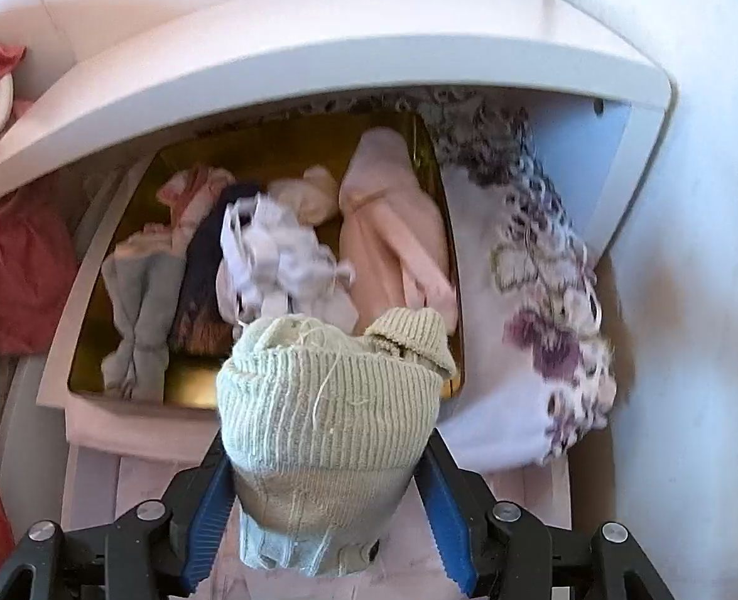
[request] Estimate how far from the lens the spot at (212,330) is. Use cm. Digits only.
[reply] 25.5
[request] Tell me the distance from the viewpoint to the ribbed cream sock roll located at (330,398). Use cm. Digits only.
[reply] 8.5
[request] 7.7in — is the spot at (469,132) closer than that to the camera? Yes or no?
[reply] no
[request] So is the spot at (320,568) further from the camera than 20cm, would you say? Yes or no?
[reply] no
